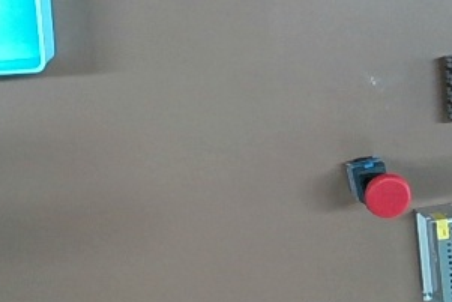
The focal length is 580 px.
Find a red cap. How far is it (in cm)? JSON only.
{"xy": [386, 193], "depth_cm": 49.0}
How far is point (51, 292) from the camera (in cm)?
58.6
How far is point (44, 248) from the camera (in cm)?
58.0
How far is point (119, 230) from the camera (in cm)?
57.7
